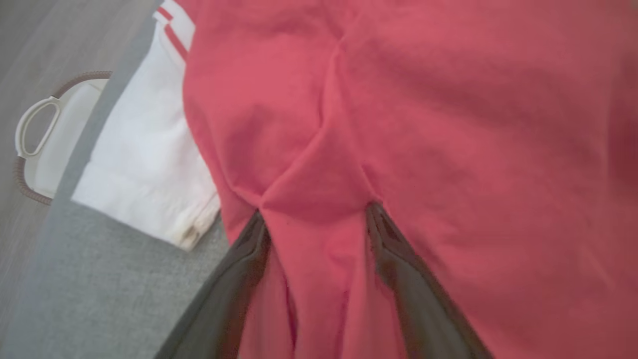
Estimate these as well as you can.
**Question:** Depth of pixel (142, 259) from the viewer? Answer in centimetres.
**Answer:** around 10.3 centimetres

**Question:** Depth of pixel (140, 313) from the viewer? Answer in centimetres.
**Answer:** around 9.7 centimetres

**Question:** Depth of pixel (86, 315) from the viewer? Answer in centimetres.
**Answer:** around 10.1 centimetres

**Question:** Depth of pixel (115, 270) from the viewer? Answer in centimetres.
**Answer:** around 10.4 centimetres

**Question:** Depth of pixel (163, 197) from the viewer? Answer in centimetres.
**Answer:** around 10.6 centimetres

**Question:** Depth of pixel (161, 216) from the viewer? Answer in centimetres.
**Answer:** around 10.4 centimetres

